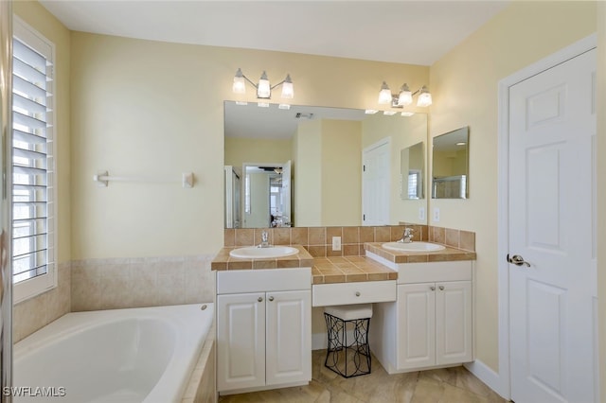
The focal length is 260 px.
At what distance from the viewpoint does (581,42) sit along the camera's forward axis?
1256mm

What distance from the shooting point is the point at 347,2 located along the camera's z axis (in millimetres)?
1600

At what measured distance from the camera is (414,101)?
91.4 inches

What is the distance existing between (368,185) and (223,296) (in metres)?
1.47

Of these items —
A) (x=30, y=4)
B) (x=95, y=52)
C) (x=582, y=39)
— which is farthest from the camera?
(x=95, y=52)

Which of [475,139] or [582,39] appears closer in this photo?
[582,39]

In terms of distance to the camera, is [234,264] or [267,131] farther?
[267,131]

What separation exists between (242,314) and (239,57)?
1897mm

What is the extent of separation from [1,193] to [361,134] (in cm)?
218

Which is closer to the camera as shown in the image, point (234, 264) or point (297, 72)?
point (234, 264)

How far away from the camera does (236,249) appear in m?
2.00

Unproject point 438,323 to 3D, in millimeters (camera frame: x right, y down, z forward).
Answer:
(950, 851, 1825)

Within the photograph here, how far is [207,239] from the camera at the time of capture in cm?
204

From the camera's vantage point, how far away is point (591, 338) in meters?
1.23

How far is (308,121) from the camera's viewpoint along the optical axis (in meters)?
2.21

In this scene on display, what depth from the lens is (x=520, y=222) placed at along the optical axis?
1.57 meters

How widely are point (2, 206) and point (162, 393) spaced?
0.99 metres

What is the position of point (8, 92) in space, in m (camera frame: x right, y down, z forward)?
(-0.52, -0.19, 0.46)

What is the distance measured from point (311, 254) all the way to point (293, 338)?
70cm

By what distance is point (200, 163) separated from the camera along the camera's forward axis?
2.02m

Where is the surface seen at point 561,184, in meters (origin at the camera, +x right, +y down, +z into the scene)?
(1.33, -0.09, 1.35)

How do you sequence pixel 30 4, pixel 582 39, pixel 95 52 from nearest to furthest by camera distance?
1. pixel 582 39
2. pixel 30 4
3. pixel 95 52

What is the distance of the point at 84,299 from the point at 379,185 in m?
2.44
